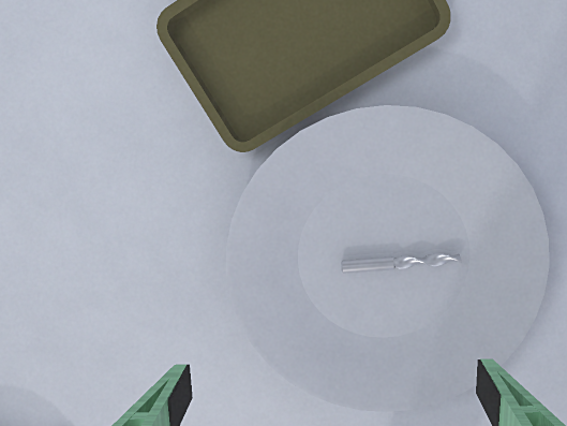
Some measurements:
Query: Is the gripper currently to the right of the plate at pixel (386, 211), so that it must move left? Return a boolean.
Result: False
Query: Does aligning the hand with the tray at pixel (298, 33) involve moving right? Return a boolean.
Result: False
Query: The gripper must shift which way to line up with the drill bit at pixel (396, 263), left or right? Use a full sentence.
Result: From the hand's current position, the drill bit at pixel (396, 263) is to the right.
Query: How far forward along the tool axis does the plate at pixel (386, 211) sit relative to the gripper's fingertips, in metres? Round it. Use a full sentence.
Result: The fingertips would come level with the plate at pixel (386, 211) after a forward move of 0.18 m.
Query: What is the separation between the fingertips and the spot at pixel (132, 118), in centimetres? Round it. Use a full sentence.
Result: The straight-line distance between the gripper tips and the spot at pixel (132, 118) is 23 cm.
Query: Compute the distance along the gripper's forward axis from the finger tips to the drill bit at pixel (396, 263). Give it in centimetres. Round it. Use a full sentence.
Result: The forward offset of the drill bit at pixel (396, 263) from the gripper's fingertips along the tool axis is 17 cm.
